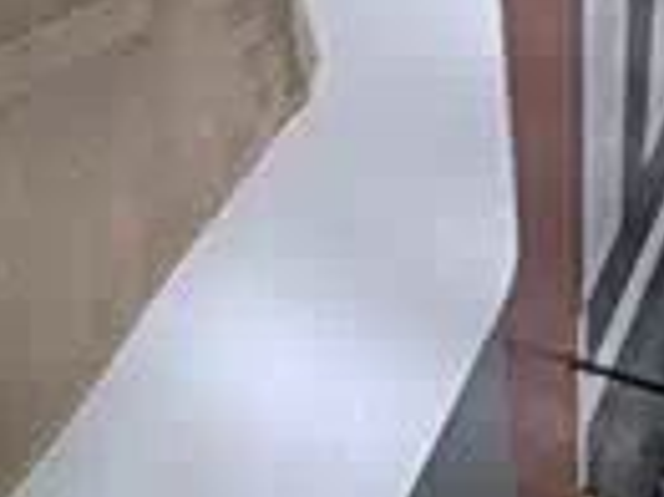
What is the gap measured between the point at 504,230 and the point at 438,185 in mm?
173

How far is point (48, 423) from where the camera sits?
35.7 cm

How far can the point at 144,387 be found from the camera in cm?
43.1

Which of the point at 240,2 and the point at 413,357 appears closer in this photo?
the point at 240,2

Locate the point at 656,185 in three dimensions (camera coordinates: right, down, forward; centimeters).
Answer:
(175.1, -35.6, 621.3)

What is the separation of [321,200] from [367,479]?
0.815ft

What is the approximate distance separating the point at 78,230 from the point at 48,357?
4.3 cm

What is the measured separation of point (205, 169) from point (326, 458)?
274mm

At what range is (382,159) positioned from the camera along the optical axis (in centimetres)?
57.5

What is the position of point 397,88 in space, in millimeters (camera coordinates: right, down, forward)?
(32, -82, 565)

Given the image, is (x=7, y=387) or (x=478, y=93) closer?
(x=7, y=387)

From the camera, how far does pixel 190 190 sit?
396mm

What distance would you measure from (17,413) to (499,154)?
474mm

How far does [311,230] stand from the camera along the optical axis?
20.58 inches

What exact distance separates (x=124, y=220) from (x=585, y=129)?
437.2 centimetres

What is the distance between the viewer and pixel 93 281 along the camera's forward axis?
1.187 feet

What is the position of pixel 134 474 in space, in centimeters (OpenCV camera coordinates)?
(-8.0, 9.0, 43.9)

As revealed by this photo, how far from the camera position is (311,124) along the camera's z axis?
0.49m

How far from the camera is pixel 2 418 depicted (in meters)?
0.34

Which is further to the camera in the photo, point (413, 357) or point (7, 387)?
point (413, 357)

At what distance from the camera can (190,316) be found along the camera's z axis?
0.44 metres
